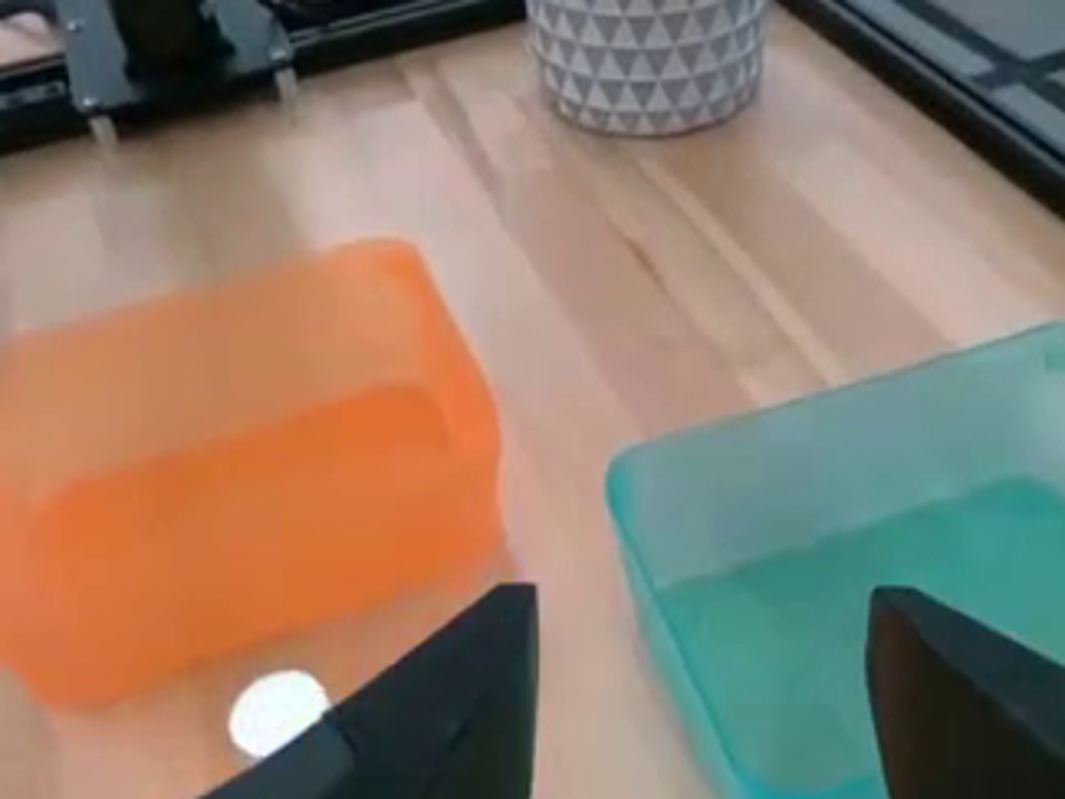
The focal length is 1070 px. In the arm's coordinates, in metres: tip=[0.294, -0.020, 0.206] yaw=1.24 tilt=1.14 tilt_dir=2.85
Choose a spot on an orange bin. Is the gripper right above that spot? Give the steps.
Orange bin: at (205, 465)
Going straight down, the gripper lands: below the picture
Offset right in the picture ≈ -0.191 m
Offset up in the picture ≈ 0.244 m
Picture right, in the arm's axes = (cos(yaw), sin(yaw)) = (cos(1.24), sin(1.24)) = (0.325, 0.946)
Picture up, in the arm's axes = (-sin(yaw), cos(yaw)) = (-0.946, 0.325)
Move = offset right × picture right + offset up × picture up = -0.191 × (0.325, 0.946) + 0.244 × (-0.946, 0.325) = (-0.293, -0.101) m
New position = tip + move = (0.294, -0.020) + (-0.293, -0.101) = (0.001, -0.121) m
Length of the move = √((-0.293)² + (-0.101)²) = 0.310 m
Lined up (within 0.02 m)? 0.310 ≥ 0.02, so no
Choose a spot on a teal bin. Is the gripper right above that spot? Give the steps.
Teal bin: at (1010, 481)
Going straight down, the gripper lands: below the picture
Offset right in the picture ≈ 0.129 m
Offset up in the picture ≈ 0.222 m
Picture right, in the arm's axes = (cos(yaw), sin(yaw)) = (cos(1.24), sin(1.24)) = (0.325, 0.946)
Picture up, in the arm's axes = (-sin(yaw), cos(yaw)) = (-0.946, 0.325)
Move = offset right × picture right + offset up × picture up = 0.129 × (0.325, 0.946) + 0.222 × (-0.946, 0.325) = (-0.168, 0.194) m
New position = tip + move = (0.294, -0.020) + (-0.168, 0.194) = (0.126, 0.174) m
Length of the move = √((-0.168)² + 0.194²) = 0.257 m
Lined up (within 0.02 m)? 0.257 ≥ 0.02, so no
